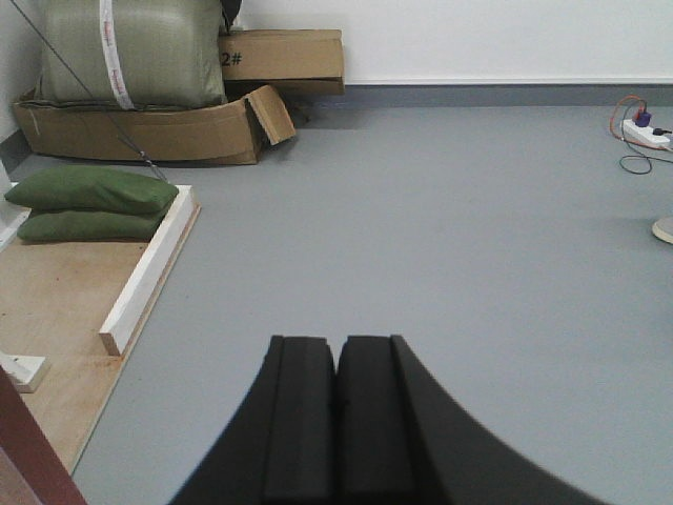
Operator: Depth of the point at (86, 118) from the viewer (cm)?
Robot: 195.4 centimetres
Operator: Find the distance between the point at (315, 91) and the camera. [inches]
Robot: 86.1 inches
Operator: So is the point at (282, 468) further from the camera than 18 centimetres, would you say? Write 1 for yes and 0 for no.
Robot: 0
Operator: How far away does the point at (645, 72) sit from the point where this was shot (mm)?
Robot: 2325 millimetres
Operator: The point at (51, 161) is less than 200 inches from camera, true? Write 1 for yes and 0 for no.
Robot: 1
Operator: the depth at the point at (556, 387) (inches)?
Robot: 46.9 inches
